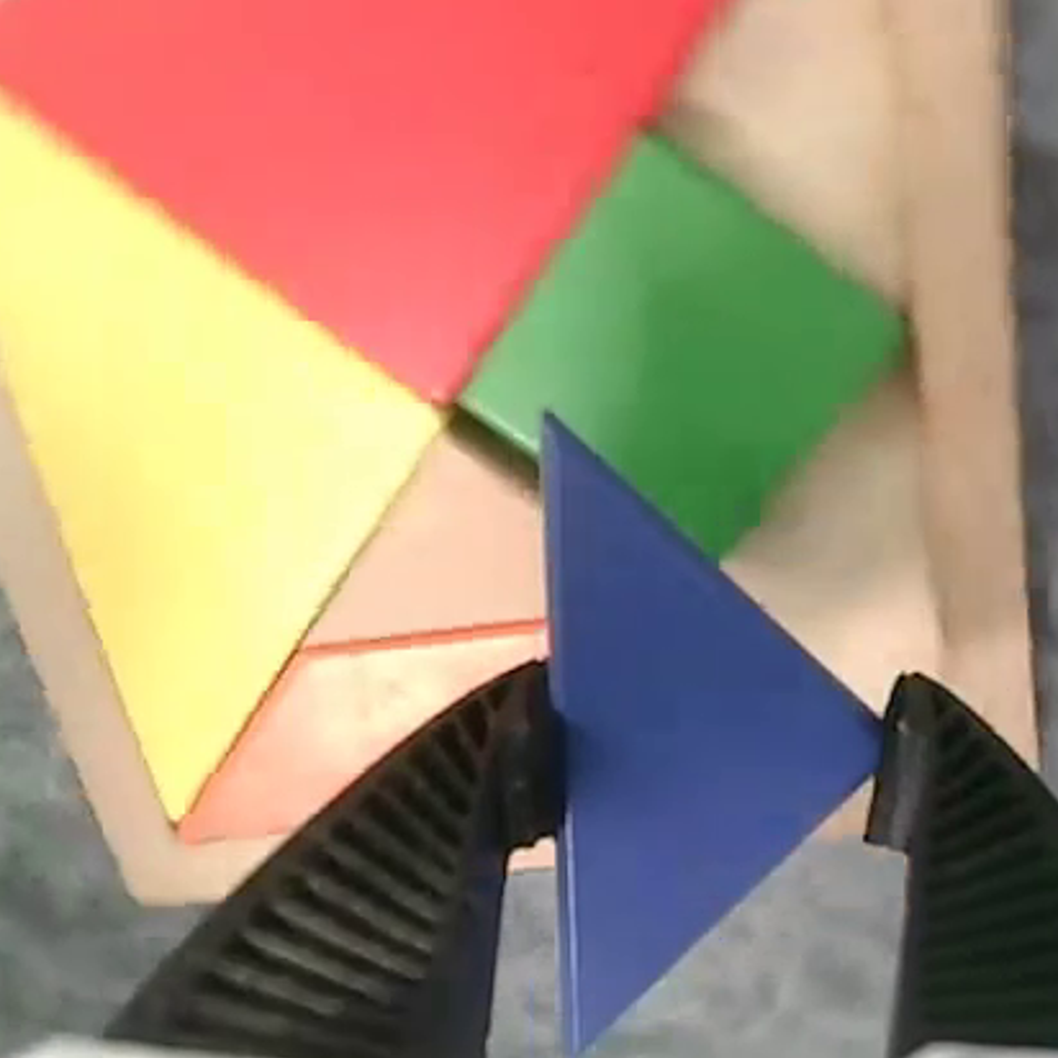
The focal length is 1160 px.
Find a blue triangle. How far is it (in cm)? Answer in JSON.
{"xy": [715, 743], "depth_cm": 11.9}
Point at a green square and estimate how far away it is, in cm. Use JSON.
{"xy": [692, 340], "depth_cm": 13.1}
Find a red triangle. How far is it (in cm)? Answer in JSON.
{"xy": [383, 109], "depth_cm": 12.4}
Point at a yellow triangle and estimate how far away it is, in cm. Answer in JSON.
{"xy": [219, 455], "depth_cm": 14.0}
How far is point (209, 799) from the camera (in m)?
0.160
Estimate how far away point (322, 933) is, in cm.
8.7
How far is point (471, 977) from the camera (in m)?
0.092
